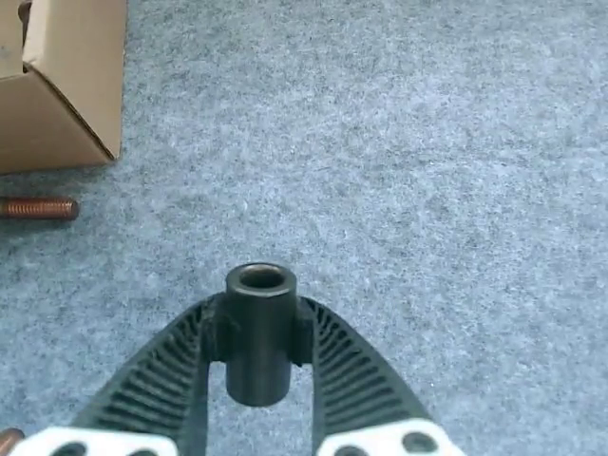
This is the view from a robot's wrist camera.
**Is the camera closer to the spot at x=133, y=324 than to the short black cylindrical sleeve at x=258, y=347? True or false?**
false

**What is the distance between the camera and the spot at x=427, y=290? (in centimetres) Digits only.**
17.5

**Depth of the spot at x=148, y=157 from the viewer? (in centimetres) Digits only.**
20.0

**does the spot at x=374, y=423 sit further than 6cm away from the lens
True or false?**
true

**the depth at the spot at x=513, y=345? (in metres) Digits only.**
0.166

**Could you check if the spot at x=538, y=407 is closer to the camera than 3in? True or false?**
false

